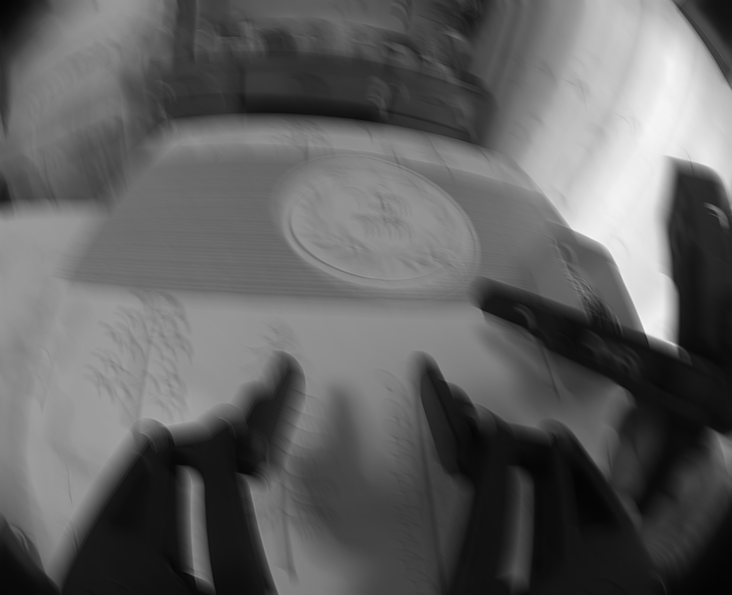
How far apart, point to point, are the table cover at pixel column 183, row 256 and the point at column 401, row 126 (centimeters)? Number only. 87.2
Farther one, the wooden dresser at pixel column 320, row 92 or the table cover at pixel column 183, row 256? wooden dresser
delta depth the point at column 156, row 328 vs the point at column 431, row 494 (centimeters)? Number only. 3.2
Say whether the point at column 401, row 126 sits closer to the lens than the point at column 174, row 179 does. no
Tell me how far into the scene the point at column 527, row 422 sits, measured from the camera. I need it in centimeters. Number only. 16.5
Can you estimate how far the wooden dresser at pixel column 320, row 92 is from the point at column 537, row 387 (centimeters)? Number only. 93.9
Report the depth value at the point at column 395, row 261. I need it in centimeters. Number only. 23.8
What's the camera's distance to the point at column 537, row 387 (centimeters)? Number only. 18.4
